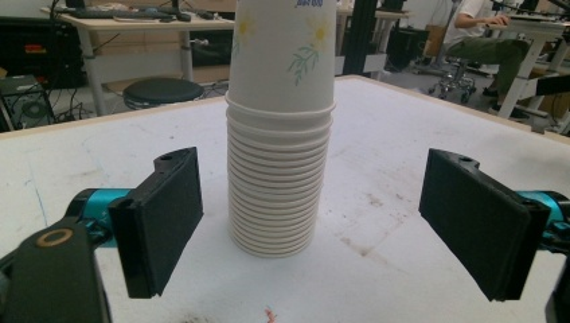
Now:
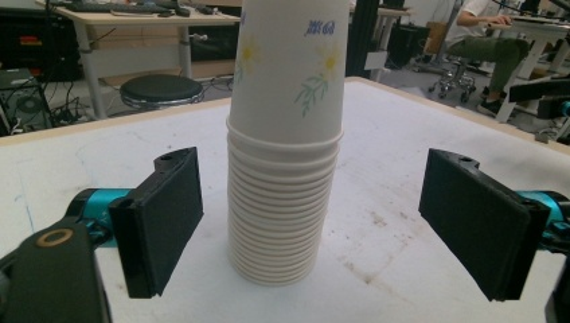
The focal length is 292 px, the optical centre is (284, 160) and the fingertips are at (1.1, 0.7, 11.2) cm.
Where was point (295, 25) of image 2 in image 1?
out of view
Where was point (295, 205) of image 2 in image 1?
[291, 173]
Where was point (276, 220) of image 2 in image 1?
[274, 189]
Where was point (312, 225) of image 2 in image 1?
[309, 195]
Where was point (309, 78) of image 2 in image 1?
[301, 48]
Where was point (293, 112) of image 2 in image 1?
[287, 81]
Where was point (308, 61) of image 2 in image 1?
[299, 31]
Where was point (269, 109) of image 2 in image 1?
[264, 78]
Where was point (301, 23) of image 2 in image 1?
out of view
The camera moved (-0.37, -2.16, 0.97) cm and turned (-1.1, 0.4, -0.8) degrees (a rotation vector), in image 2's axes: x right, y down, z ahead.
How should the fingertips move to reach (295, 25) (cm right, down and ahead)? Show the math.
Same point in image 1: out of view, so can't triangulate
Depth by eye ≈ 13.1 cm
Right of the camera = (x - centre x) * depth / focal length = (295 - 284) * 13.1 / 292 = 0.5 cm
Down from the camera = (y - centre y) * depth / focal length = (25 - 160) * 13.1 / 292 = -6.1 cm
Offset = (right, down, depth) - fingertips = (0.5, -6.1, 13.1) - (1.1, 0.7, 11.2) = (-0.6, -6.8, 1.9) cm
Between the fingers? no
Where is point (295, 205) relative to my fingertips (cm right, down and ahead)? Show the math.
Same point in image 1: (291, 173)
Lens distortion: small
Corrected for the turn = (291, 173) rotated by (1.1, -0.4, 0.8) degrees = (289, 167)
Shift in y = 167 - 205 = -38 px
Pixels from centre = 167 - 160 = 7 px
Depth = (focal length * move down - pixels from centre * move ahead) / shift = (292 * (-2.16) - 7 * 0.97) / (-38) = (-630.72 - 6.79) / (-38) = -637.51 / (-38) = 16.8 cm
Right of the camera = (x - centre x) * depth / focal length = (295 - 284) * 16.8 / 292 = 0.6 cm
Down from the camera = (y - centre y) * depth / focal length = (205 - 160) * 16.8 / 292 = 2.6 cm
Offset = (right, down, depth) - fingertips = (0.6, 2.6, 16.8) - (1.1, 0.7, 11.2) = (-0.5, 1.9, 5.6) cm
Between the fingers? no
